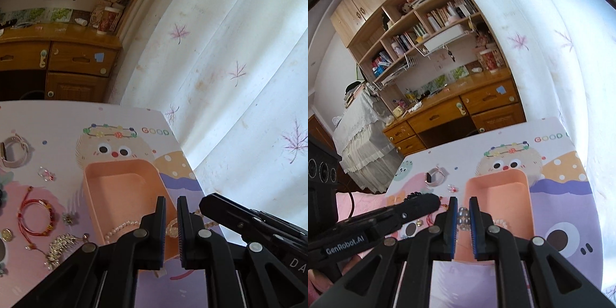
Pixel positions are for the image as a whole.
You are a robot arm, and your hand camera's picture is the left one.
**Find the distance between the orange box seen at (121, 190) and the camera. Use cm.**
29.1 cm

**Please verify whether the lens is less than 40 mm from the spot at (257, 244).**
No

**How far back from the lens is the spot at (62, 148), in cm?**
29.3 cm

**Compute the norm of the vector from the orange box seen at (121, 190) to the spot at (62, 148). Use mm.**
147 mm

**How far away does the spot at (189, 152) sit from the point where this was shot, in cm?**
42.8 cm

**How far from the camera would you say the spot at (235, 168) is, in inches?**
11.4 in

